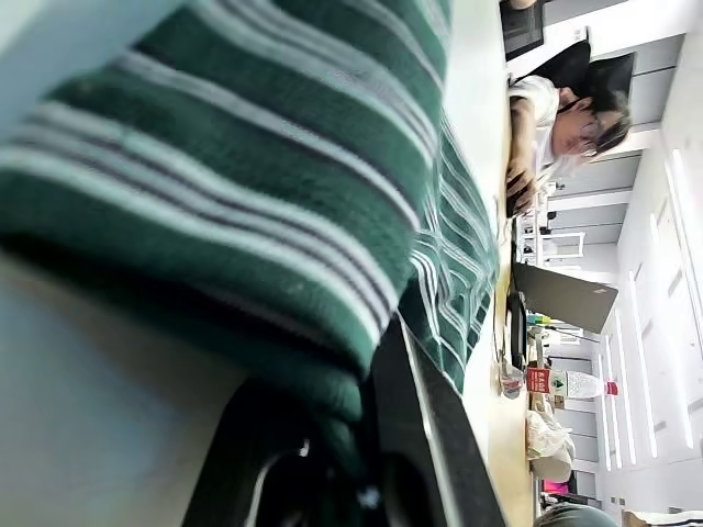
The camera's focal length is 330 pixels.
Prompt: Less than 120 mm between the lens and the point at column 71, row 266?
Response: yes

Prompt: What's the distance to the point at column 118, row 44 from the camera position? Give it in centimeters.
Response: 7 cm

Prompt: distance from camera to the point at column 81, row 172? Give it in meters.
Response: 0.07 m

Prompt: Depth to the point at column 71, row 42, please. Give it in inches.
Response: 3 in

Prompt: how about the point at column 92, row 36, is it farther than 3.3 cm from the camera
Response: yes

